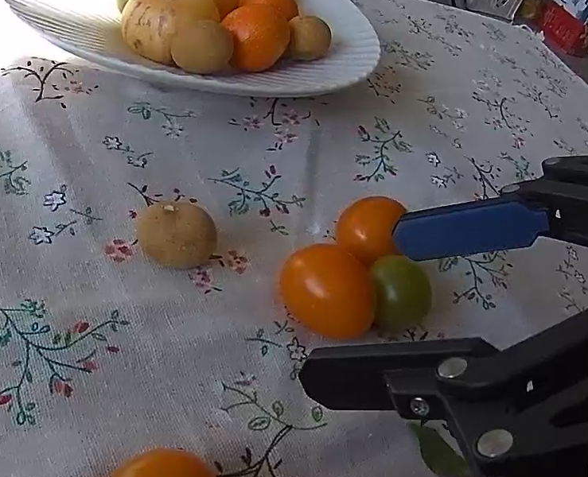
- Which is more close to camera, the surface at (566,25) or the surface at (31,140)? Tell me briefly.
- Looks like the surface at (31,140).
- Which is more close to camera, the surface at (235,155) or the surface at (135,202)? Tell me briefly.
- Looks like the surface at (135,202).
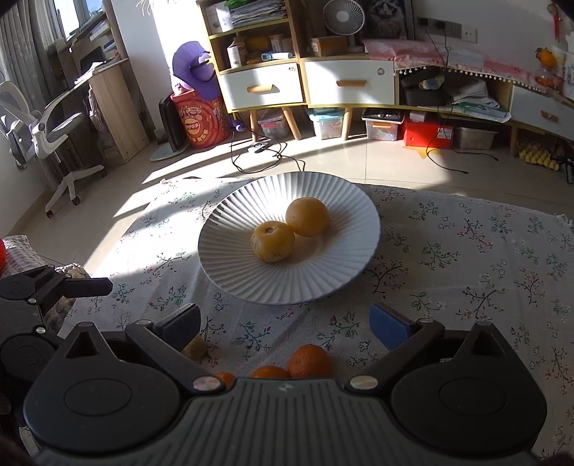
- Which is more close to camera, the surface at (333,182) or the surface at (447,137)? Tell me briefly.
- Looks like the surface at (333,182).
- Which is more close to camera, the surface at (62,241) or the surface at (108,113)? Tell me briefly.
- Looks like the surface at (62,241).
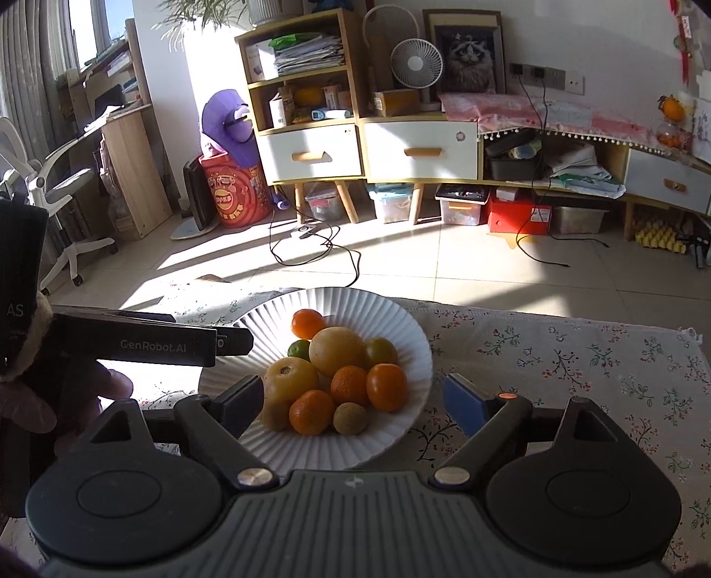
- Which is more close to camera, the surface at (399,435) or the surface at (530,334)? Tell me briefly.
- Looks like the surface at (399,435).
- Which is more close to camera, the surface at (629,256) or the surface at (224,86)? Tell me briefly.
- Looks like the surface at (629,256).
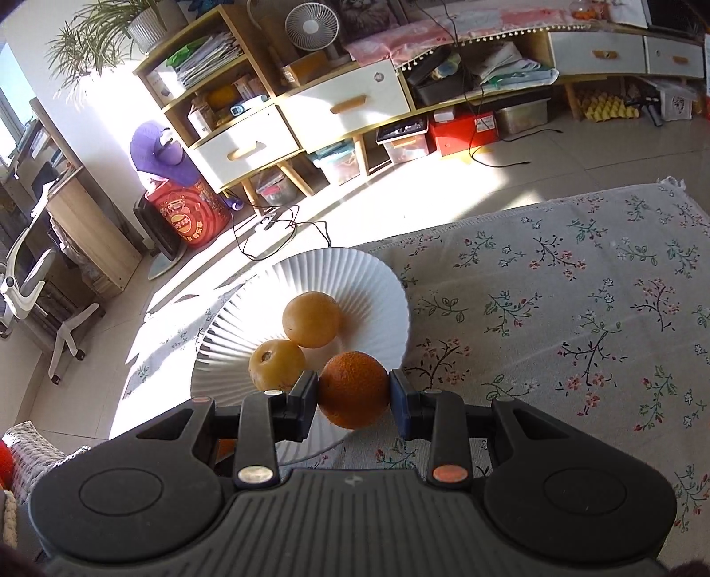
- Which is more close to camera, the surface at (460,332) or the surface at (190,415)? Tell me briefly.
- Looks like the surface at (190,415).
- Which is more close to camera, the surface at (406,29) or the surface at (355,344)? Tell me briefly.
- Looks like the surface at (355,344).
